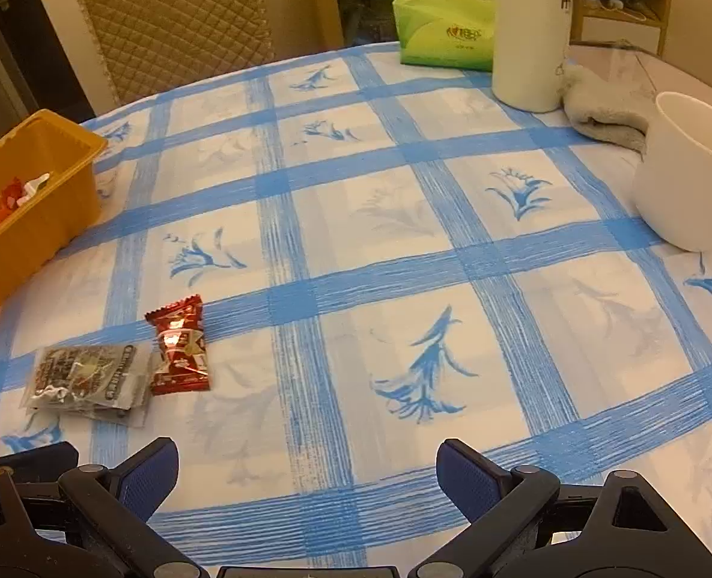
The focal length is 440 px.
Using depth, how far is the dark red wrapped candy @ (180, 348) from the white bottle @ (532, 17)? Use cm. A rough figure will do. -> 36
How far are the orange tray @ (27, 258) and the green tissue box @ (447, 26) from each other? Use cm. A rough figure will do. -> 44
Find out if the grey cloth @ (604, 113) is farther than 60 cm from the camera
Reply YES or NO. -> NO.
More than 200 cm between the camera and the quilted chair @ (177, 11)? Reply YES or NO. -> NO.
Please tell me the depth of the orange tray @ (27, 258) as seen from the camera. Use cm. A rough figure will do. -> 28
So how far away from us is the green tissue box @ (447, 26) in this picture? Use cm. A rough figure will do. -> 40
